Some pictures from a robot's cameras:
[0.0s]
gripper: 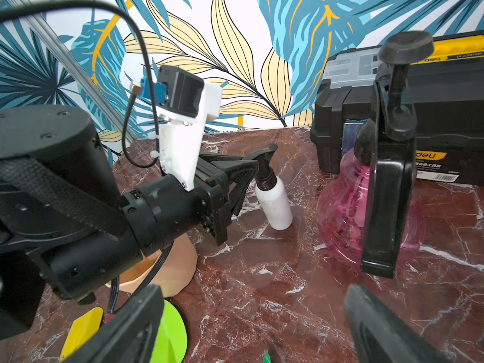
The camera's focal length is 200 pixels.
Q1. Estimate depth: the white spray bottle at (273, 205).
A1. about 33 centimeters

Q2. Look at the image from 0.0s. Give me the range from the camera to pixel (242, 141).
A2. about 64 centimeters

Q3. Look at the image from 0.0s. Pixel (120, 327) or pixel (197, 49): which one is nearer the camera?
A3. pixel (120, 327)

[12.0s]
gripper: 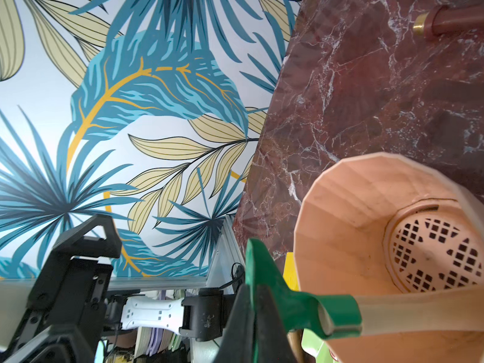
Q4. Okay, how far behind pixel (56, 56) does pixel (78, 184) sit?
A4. about 12 centimeters

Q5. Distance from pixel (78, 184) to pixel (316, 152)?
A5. about 61 centimeters

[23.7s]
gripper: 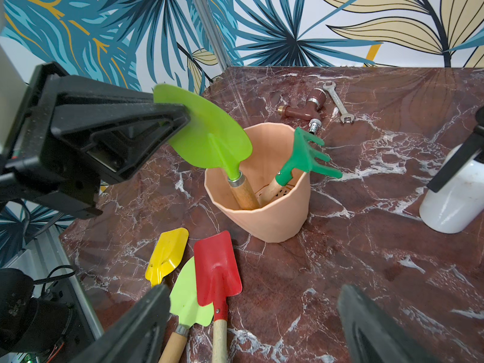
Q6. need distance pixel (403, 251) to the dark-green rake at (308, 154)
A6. about 17 centimeters

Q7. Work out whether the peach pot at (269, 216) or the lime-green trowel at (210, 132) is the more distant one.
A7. the peach pot

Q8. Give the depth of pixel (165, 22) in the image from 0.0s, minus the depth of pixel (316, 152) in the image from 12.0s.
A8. 17 centimeters

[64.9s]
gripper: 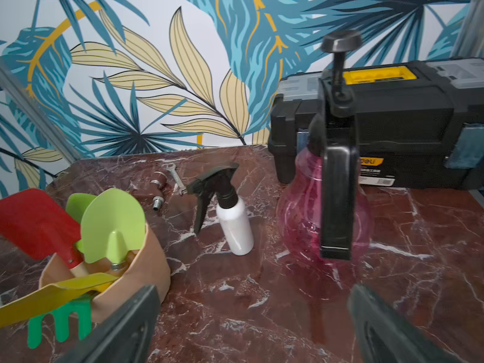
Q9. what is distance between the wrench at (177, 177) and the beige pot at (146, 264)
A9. about 32 centimeters

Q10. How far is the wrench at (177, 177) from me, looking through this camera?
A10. about 58 centimeters

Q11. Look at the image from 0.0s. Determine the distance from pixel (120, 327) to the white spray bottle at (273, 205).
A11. about 28 centimeters

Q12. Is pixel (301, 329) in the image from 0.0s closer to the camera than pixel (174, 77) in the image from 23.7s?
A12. yes

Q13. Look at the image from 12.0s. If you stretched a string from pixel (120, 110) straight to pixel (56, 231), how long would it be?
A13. about 38 centimeters

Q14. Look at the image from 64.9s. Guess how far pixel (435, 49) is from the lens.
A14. about 44 centimeters

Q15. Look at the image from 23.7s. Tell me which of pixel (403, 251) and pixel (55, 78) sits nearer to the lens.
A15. pixel (55, 78)

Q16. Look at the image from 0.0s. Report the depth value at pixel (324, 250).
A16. about 36 centimeters

